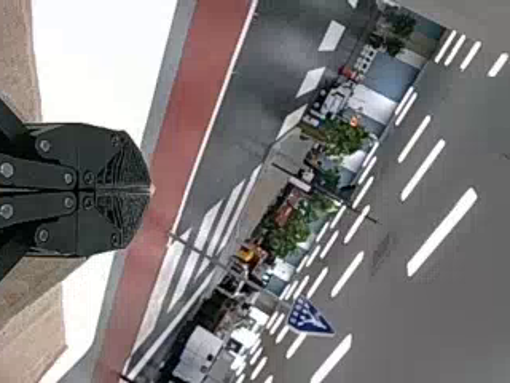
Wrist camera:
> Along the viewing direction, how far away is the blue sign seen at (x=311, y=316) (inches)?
About 137.5 in
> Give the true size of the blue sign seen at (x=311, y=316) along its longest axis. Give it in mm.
About 472 mm
